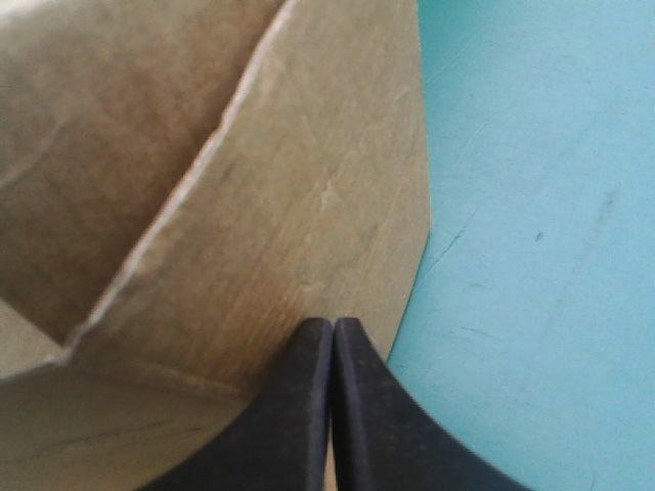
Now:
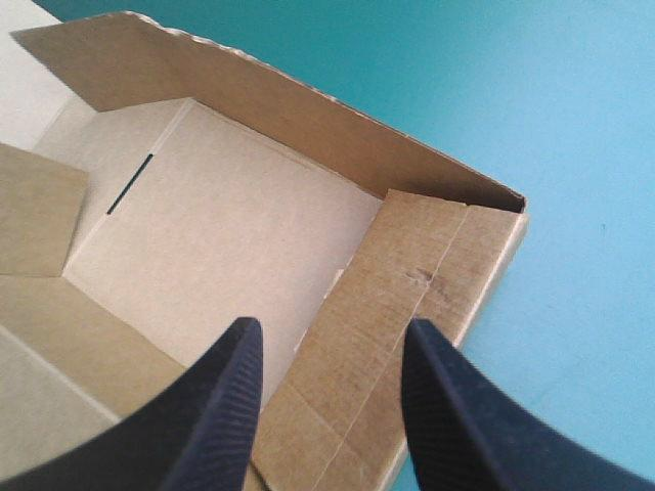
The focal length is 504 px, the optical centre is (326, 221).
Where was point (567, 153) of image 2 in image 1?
out of view
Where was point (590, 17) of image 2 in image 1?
out of view
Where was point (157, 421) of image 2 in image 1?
on the gripper
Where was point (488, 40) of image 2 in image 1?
out of view
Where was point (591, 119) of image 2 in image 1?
out of view
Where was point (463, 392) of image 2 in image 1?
on the gripper
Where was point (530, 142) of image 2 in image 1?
out of view
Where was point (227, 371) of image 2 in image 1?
on the gripper
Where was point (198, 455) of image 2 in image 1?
on the gripper
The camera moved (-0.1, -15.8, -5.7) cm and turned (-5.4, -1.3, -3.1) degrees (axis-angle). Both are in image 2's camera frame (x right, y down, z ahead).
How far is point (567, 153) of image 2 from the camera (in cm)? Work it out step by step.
Match in image 1: out of view, so can't triangulate
Depth ≈ 35.1 cm
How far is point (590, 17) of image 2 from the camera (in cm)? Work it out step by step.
Match in image 1: out of view, so can't triangulate
Depth ≈ 37.4 cm
